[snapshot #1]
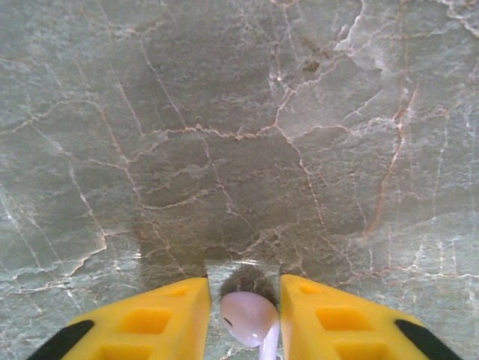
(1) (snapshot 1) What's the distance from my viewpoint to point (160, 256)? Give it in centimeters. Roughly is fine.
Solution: 9 cm
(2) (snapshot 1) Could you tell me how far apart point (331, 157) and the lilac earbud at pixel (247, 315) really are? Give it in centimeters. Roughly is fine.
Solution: 5 cm
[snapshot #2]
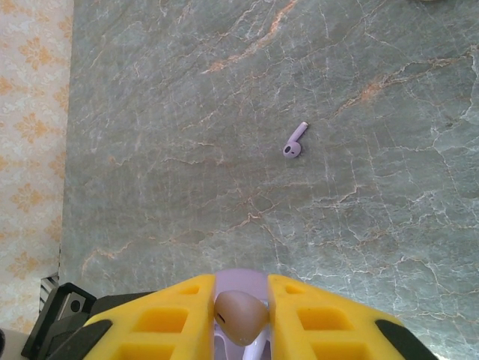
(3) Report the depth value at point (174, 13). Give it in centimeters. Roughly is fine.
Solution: 36 cm
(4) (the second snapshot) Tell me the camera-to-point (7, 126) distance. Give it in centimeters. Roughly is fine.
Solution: 55 cm
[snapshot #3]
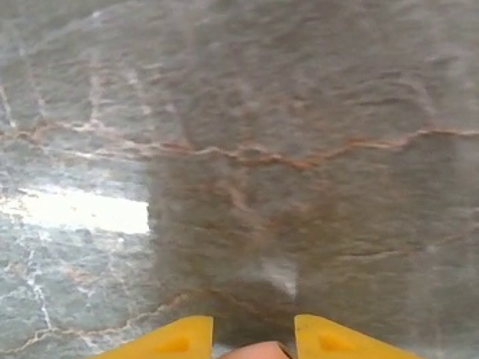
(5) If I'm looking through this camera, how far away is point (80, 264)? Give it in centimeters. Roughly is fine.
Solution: 10 cm
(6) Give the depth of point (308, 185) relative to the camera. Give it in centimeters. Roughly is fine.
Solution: 8 cm
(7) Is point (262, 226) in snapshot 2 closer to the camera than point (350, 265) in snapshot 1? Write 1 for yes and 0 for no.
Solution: 0
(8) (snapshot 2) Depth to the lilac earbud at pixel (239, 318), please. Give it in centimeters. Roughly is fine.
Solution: 9 cm
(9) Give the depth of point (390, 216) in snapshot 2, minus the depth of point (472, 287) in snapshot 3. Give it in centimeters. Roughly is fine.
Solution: 12 cm
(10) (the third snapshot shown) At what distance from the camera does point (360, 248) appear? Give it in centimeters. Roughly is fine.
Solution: 9 cm
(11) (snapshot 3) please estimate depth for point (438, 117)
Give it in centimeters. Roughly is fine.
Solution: 8 cm
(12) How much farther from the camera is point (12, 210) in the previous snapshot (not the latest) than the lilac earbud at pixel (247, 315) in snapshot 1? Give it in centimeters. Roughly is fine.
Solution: 48 cm
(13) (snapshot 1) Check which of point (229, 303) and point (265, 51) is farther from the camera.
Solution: point (229, 303)
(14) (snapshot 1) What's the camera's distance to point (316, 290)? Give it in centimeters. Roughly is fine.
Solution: 8 cm
